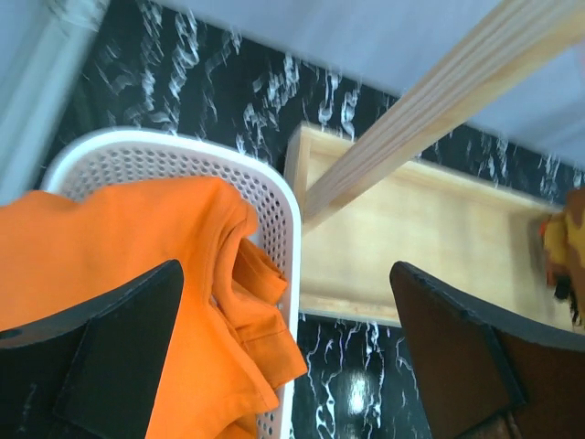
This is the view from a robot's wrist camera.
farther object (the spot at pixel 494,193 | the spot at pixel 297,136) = spot at pixel 494,193
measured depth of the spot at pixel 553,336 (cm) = 7.1
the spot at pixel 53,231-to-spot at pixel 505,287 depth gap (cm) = 32.9
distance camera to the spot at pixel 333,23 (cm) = 51.7
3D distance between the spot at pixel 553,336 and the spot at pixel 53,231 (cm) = 29.5
